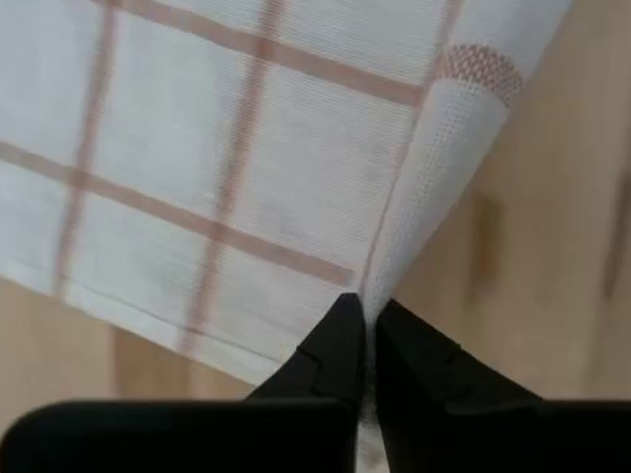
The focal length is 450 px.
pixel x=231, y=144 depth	0.16 m
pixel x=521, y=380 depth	0.16 m
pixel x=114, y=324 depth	0.18 m
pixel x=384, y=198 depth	0.15 m
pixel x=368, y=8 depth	0.14 m
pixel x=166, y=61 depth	0.16 m
